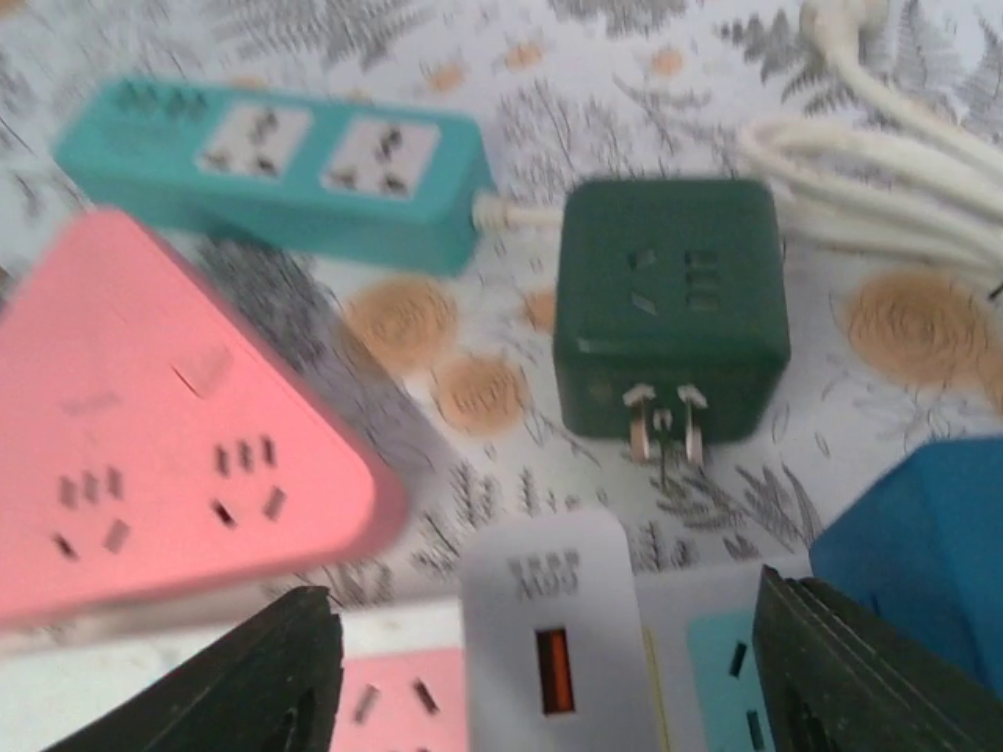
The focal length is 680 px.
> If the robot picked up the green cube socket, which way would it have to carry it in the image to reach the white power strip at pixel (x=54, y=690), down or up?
down
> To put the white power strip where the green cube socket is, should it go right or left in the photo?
right
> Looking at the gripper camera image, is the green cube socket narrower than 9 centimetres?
yep
